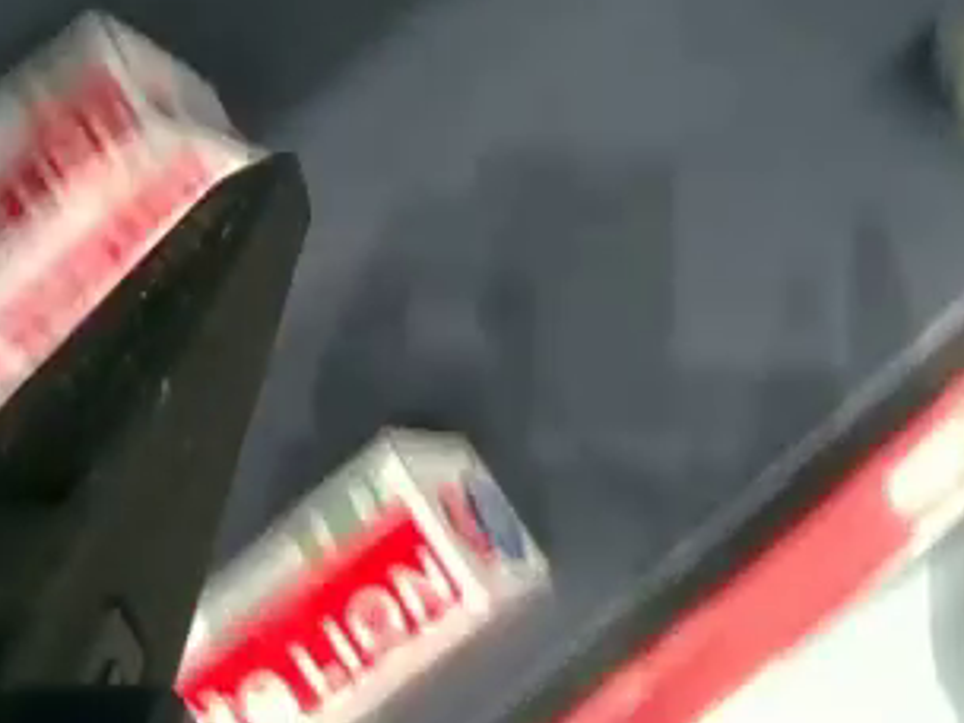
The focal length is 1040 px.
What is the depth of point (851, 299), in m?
0.224
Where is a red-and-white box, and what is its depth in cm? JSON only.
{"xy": [397, 559], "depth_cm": 20.5}
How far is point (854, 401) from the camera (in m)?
0.219
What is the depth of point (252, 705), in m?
0.210
